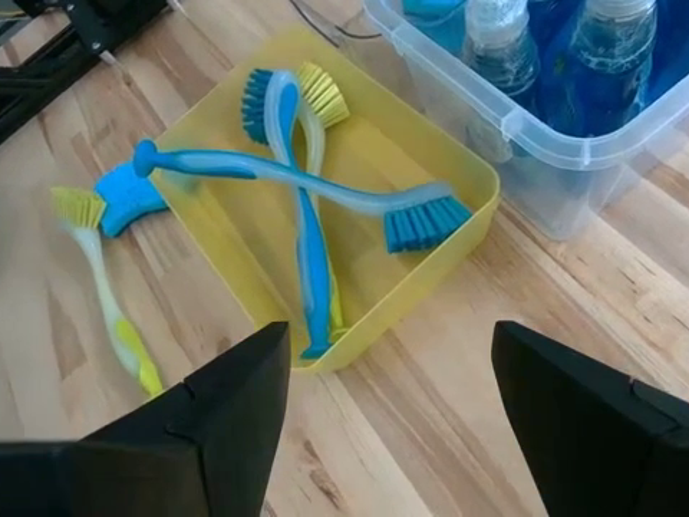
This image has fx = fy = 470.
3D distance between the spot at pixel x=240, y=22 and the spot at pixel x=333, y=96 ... 21.2 centimetres
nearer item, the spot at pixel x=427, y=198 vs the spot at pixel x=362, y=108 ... The spot at pixel x=427, y=198
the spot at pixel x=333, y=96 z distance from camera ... 41.0 centimetres
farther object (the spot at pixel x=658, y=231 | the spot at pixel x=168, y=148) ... The spot at pixel x=168, y=148
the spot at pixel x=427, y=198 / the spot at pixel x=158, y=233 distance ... 27.1 centimetres
